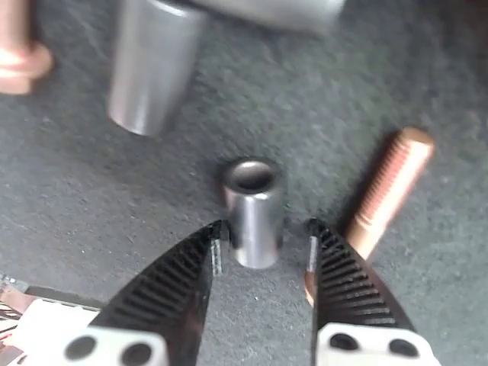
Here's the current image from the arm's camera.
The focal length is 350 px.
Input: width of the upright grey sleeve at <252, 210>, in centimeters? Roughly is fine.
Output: Close to 2 centimeters.
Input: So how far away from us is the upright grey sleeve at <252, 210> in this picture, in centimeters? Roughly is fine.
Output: Close to 11 centimeters.
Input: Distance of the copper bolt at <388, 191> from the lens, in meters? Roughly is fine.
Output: The copper bolt at <388, 191> sits about 0.11 meters away.
